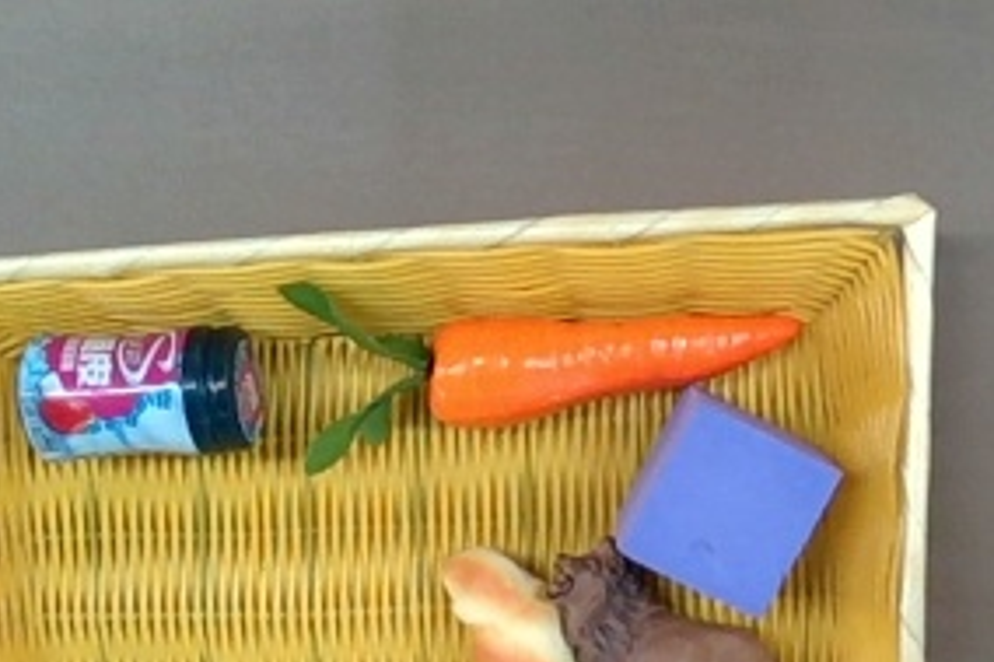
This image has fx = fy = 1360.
Could a parallel gripper set to 2 inches close around the purple block @ (726,502)?
nope
Camera-to-purple block @ (726,502) range? Answer in a sentence.
The purple block @ (726,502) has a depth from the camera of 19.0 inches.
How far are the brown animal toy @ (638,649) and the purple block @ (726,502) from each other? Answer in a sentence.
As the crow flies, the brown animal toy @ (638,649) to the purple block @ (726,502) is 3.0 inches.
